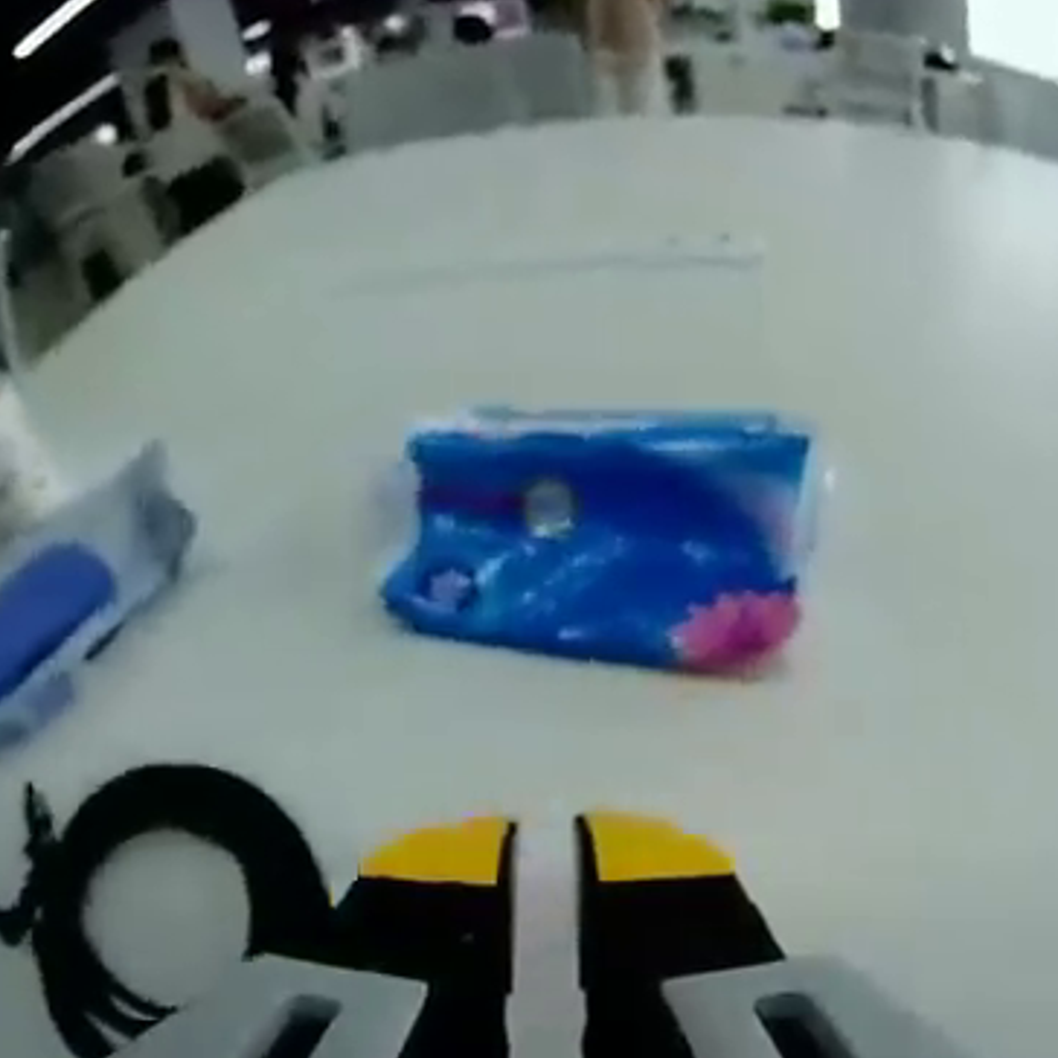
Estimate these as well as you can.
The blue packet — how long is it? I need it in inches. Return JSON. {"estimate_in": 4.9}
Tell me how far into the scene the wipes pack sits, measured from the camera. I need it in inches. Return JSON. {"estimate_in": 8.3}
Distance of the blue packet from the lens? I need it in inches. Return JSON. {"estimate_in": 7.7}
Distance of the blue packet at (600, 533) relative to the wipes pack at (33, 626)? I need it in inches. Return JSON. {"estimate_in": 9.7}
